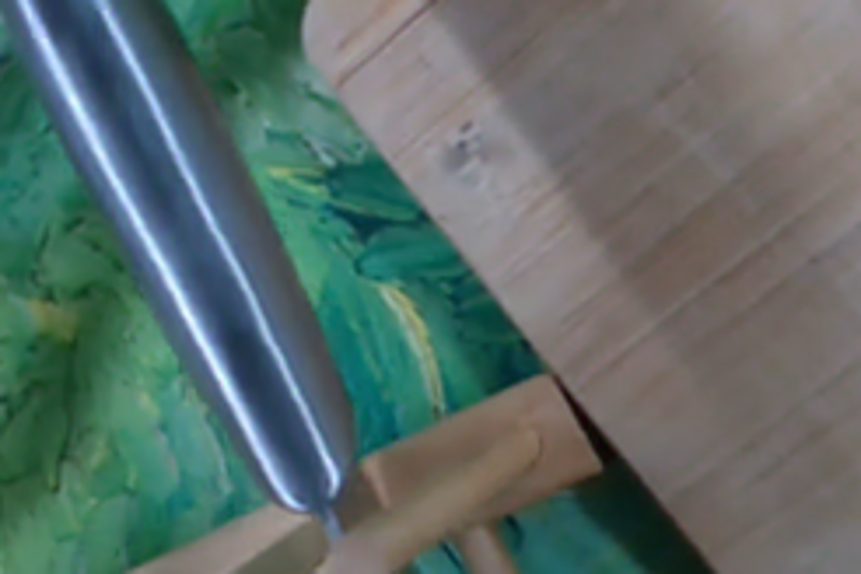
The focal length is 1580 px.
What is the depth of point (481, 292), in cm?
30.6
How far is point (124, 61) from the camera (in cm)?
21.6
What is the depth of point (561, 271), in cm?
28.6
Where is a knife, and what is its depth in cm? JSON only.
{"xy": [138, 120], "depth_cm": 21.6}
